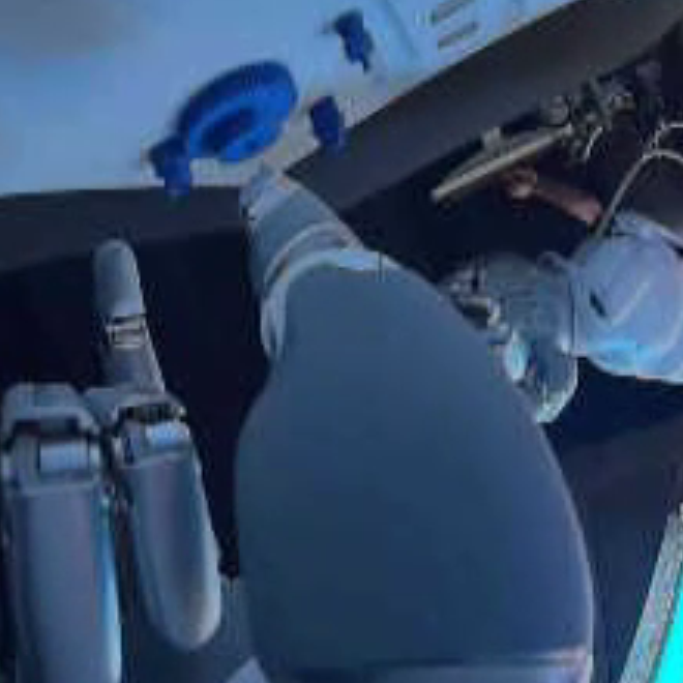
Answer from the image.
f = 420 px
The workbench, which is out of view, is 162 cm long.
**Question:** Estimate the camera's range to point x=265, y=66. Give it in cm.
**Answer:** 16.8 cm

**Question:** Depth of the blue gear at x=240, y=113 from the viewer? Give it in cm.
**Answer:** 17.6 cm

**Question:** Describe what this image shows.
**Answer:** A grey robotic hand reaches toward a pale surface holding a blue gear and smaller blue parts, with another robotic hand and some wires off to the right.

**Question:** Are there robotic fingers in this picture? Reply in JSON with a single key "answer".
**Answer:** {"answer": "yes"}

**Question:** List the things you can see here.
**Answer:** Robotic hands, a blue gear, small blue parts, a pale surface and some wires.

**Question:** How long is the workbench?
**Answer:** 162 cm

